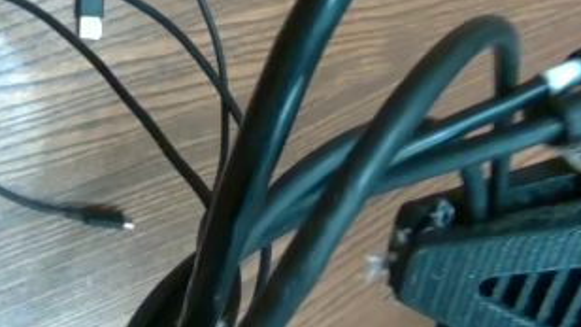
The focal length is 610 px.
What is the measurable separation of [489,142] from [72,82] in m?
0.29

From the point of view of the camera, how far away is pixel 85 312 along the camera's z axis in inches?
14.25

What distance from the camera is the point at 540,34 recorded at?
61.1cm

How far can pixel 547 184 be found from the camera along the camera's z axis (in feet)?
0.42

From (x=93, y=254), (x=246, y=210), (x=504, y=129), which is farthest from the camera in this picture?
(x=93, y=254)

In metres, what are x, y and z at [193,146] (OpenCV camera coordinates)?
(-0.065, -0.011, 0.399)

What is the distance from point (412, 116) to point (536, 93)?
30 mm

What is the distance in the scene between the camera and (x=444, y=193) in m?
0.13

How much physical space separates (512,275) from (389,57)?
0.39 m

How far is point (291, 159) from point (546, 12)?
32.0 cm

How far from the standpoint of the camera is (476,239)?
0.398ft

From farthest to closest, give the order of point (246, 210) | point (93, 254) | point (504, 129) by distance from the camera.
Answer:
point (93, 254)
point (504, 129)
point (246, 210)

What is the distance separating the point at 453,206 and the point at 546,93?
0.095 ft

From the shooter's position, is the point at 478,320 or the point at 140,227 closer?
the point at 478,320

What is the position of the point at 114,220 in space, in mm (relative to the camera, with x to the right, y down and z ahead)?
(-109, 35, 369)

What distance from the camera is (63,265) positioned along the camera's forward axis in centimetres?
35.2

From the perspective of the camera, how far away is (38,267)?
34.3 cm

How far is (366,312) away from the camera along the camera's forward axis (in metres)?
0.50

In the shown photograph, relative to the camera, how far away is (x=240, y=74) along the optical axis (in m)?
0.42

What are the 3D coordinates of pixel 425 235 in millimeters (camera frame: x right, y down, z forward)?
(25, 14, 125)

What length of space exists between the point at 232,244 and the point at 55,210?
0.29 metres

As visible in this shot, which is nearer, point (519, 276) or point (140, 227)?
point (519, 276)
